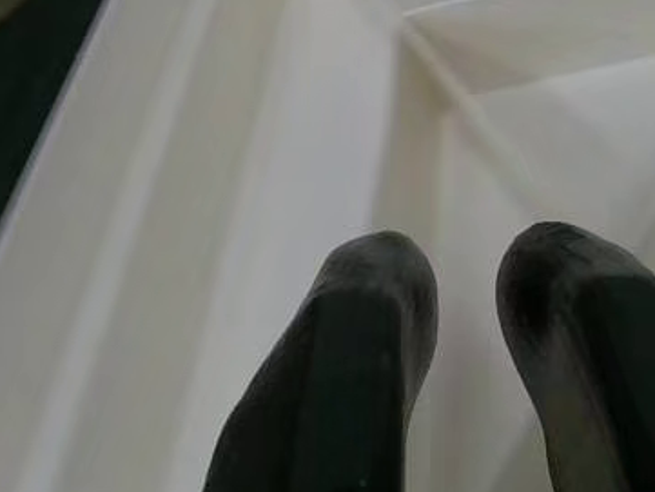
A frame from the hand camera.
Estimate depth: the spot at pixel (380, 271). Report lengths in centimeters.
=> ~8.3cm
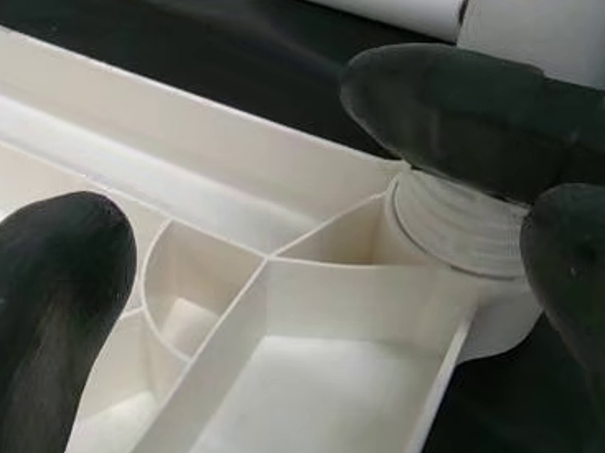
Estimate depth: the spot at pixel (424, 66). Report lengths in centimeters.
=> ~14.4cm
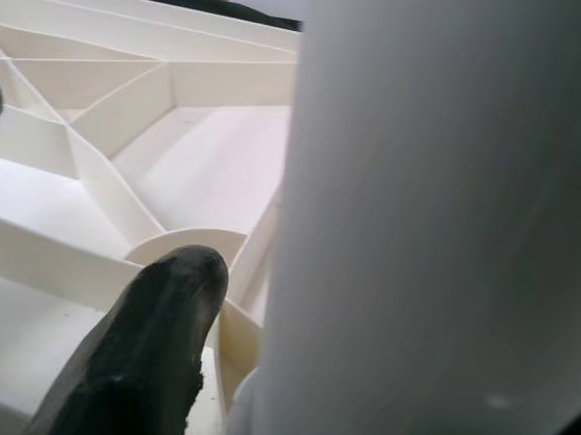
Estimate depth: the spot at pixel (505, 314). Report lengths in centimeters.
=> ~6.6cm
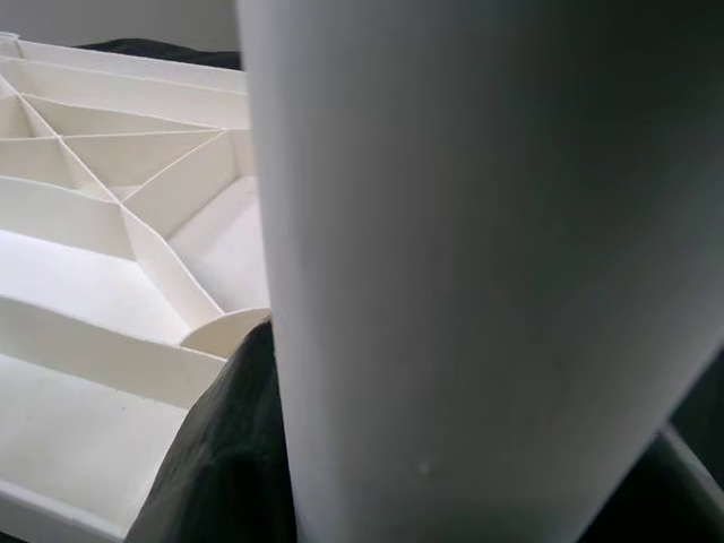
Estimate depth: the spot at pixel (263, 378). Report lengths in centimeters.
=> ~6.6cm
